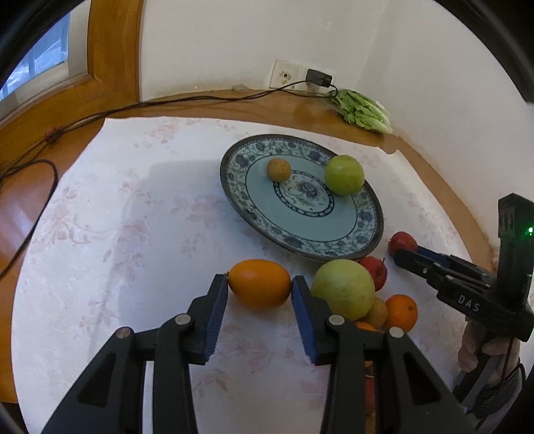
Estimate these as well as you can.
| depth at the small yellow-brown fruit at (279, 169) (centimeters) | 18.9 |
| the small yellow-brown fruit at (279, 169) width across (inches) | 1.0 |
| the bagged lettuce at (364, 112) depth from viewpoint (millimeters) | 421 |
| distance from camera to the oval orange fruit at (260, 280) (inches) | 4.3 |
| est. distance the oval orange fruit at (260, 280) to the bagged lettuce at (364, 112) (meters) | 0.528 |
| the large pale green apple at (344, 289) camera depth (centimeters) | 10.9 |
